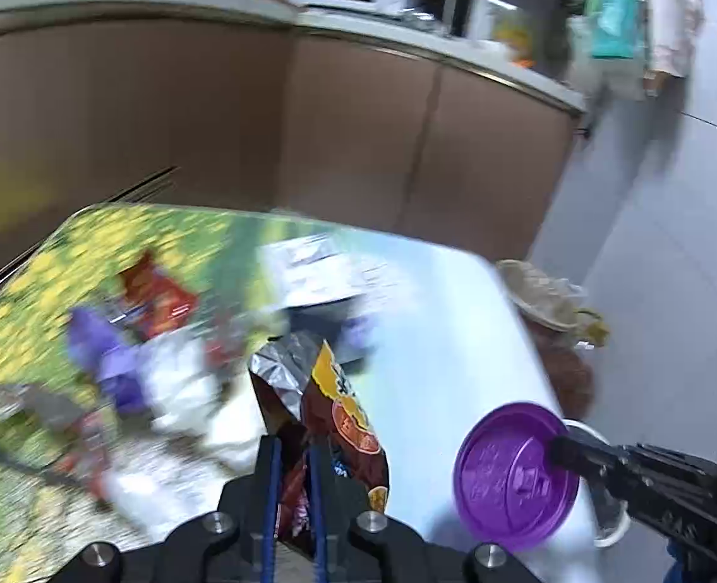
What's the depth to the brown kitchen counter near (174, 109)?
=> 621mm
Can you estimate how far the brown kitchen counter near (174, 109) is from the point at (70, 283)?
=> 457mm
is the dark red snack bag near (332, 419) more distant from the lens than the point at (443, 296)
Write 1 for yes and 0 for no.
=> 0
What distance separates the point at (60, 258) from the camera?
=> 346mm
Guess how far the point at (70, 283) is from the lens.
=> 320mm
Which one is closer to the lens, the point at (424, 28) or the point at (420, 357), in this image?
=> the point at (420, 357)
If I'm looking through this camera, how far away is the point at (304, 276)?
=> 193mm
